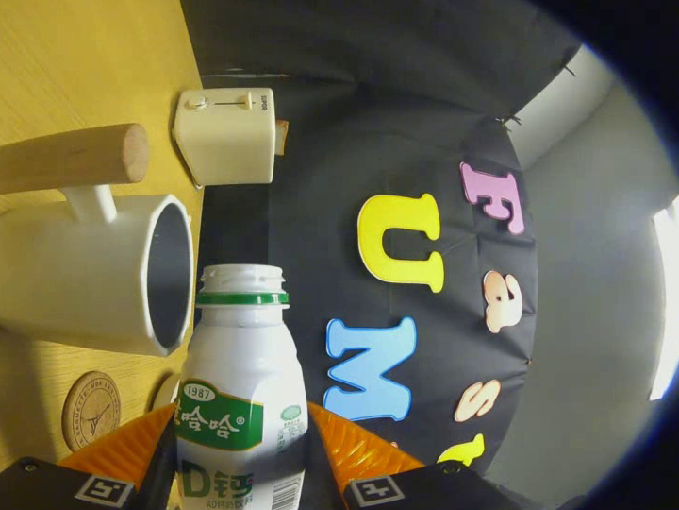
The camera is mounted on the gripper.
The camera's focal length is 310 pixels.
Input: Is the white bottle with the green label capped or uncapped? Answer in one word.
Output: Uncapped
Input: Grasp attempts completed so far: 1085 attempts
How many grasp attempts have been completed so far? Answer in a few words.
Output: 1085 attempts
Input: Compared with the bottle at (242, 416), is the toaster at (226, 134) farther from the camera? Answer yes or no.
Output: yes
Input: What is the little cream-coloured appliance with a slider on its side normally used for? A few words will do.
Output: Toasting slices of bread
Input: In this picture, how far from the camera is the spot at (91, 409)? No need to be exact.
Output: About 147mm from the camera.
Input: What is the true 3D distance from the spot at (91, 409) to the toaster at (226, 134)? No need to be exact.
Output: 431mm or so.
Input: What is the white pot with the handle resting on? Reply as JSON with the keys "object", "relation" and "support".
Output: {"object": "white pot", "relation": "on", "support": "wooden tabletop"}
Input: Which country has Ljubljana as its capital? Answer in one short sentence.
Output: Ljubljana is the capital of Slovenia.
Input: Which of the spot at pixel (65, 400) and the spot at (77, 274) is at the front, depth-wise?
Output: That's the spot at (77, 274).
